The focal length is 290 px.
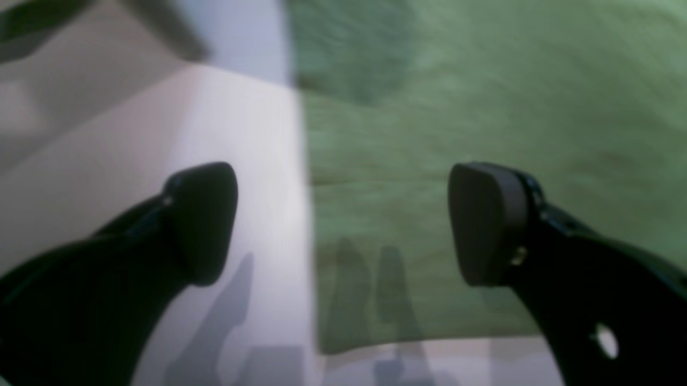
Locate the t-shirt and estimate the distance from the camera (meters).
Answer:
[483, 106], 0.201 meters

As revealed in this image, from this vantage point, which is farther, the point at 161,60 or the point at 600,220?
the point at 161,60

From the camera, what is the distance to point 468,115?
201 mm

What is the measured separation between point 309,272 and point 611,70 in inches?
9.60

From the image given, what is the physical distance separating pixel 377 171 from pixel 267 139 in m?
0.089

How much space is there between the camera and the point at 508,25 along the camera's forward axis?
21.3cm

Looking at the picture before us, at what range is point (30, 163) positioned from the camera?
26.3 centimetres

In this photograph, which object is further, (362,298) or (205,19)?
(205,19)

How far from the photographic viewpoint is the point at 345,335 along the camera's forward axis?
18.4cm

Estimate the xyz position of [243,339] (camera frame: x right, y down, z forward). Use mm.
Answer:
(-71, 96, 195)

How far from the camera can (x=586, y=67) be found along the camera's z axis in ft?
0.643

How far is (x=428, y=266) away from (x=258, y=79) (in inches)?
7.64

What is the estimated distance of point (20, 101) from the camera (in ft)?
0.930

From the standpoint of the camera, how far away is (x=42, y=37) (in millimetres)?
298

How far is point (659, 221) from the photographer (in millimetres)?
166

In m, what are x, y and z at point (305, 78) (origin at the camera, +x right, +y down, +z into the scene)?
(-0.035, -0.093, 0.229)

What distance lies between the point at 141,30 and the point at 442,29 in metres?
0.274
